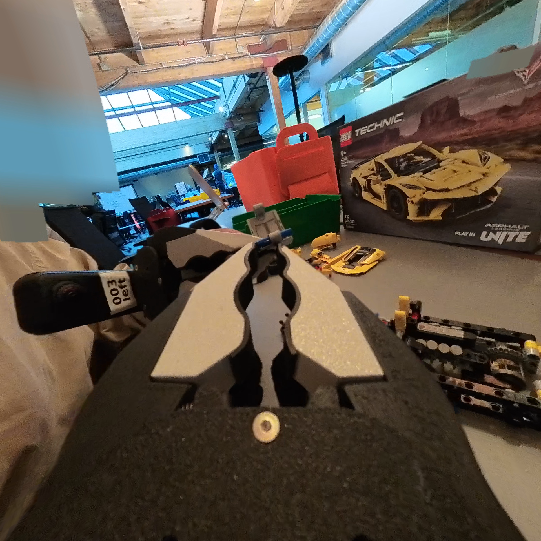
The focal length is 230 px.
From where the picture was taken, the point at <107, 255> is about 121 centimetres away.
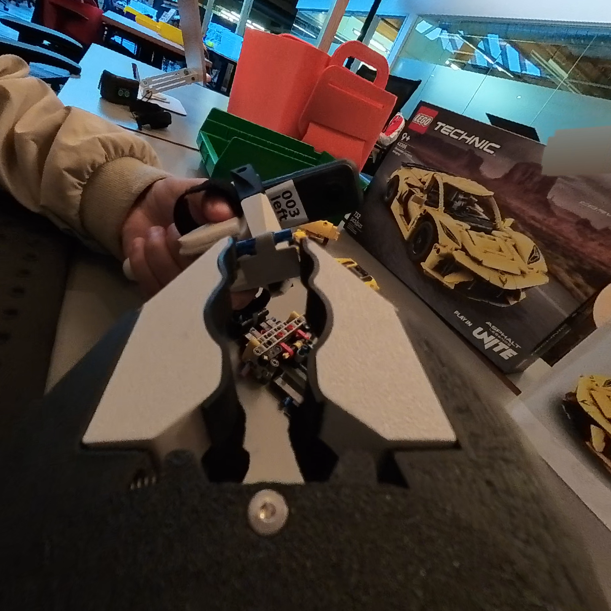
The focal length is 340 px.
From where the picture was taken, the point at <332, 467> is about 25 centimetres away.
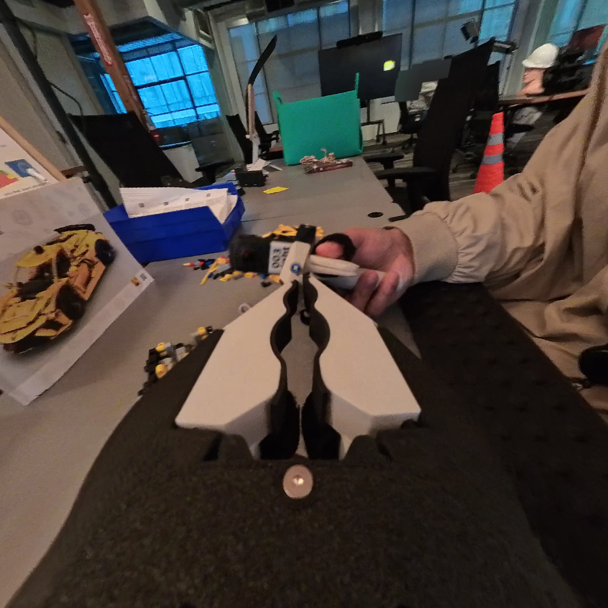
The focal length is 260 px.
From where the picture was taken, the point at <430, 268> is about 30 centimetres away.
